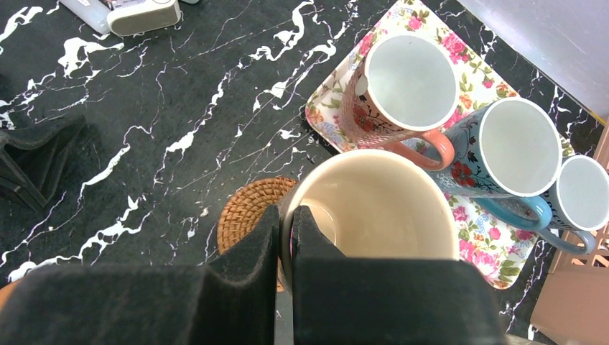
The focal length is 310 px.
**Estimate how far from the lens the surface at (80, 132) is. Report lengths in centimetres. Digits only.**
27.3

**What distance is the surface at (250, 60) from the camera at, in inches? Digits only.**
12.6

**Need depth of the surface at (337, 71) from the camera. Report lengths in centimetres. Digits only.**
32.5

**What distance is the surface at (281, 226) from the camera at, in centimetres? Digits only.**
12.5

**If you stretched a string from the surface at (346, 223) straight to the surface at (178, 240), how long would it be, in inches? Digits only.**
6.3

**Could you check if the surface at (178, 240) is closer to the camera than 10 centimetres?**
No.

